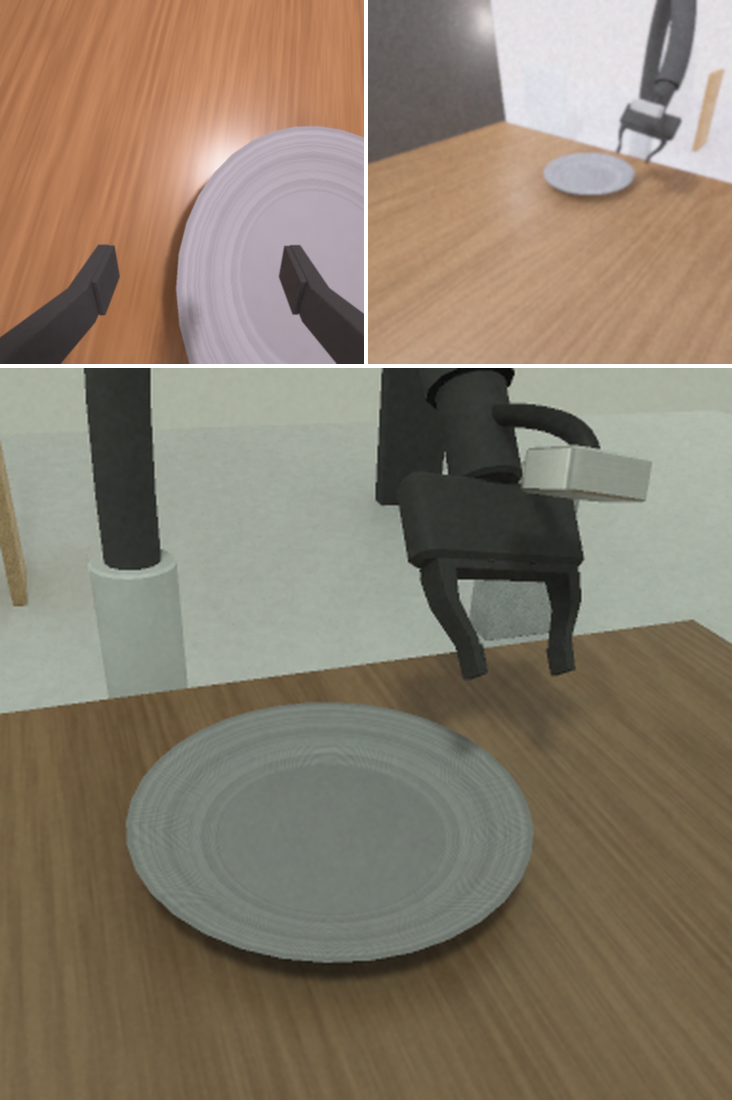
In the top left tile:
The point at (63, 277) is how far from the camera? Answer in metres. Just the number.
0.186
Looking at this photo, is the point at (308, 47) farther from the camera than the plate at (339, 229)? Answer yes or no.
yes
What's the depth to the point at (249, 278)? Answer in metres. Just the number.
0.195
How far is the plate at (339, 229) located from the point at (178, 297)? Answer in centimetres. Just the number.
15.2
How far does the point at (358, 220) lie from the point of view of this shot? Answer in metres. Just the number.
0.219
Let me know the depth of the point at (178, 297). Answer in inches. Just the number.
6.6
